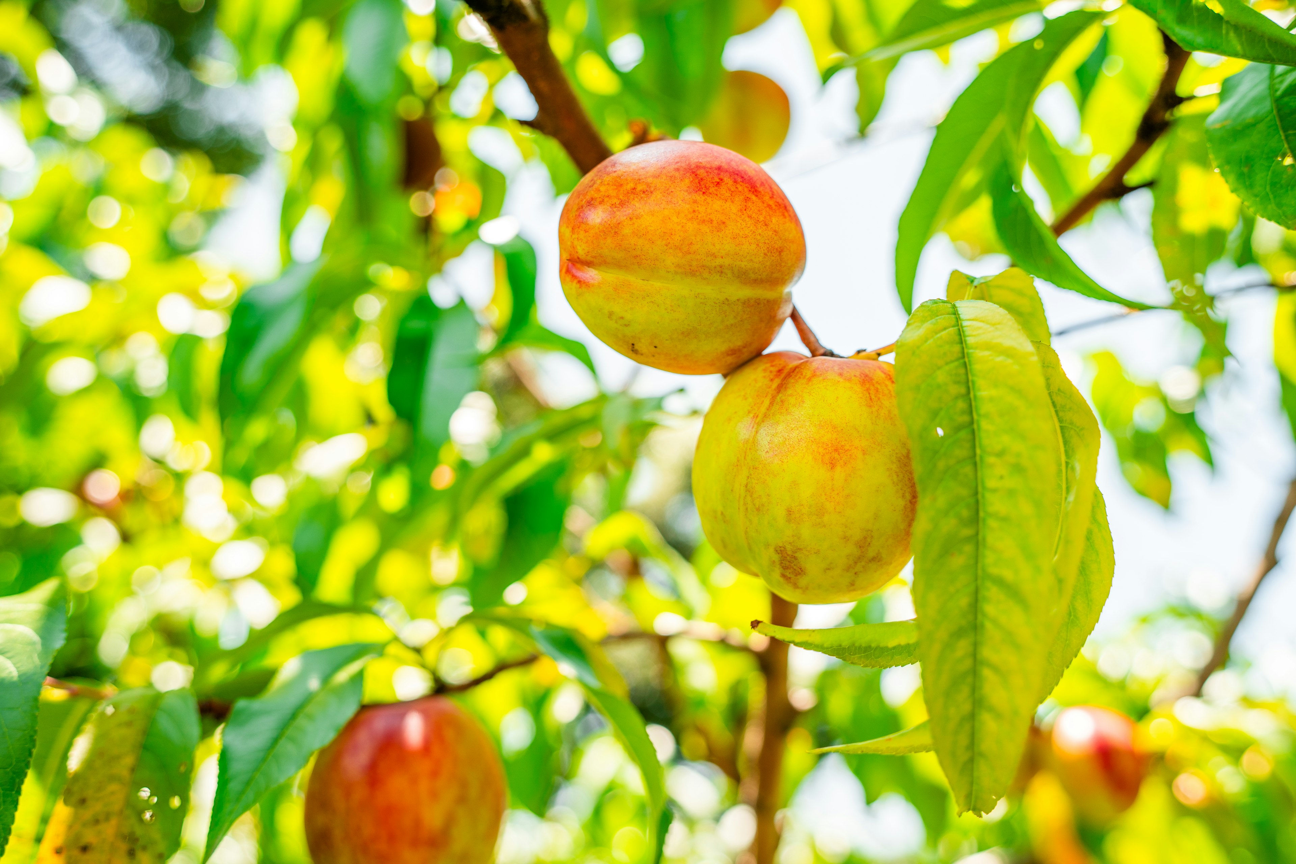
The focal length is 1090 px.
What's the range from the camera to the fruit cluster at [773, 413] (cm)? Estimated at 30.0 centimeters.
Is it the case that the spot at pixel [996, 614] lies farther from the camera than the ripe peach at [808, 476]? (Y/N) N
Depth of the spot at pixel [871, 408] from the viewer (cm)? I'd estimate 29.3 centimeters.
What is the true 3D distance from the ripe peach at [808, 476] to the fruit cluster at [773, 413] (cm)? Around 2.3 centimeters.
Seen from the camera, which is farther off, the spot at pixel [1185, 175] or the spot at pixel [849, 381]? The spot at pixel [1185, 175] is farther.
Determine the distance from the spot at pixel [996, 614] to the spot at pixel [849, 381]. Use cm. Somewhere around 9.9 centimeters.
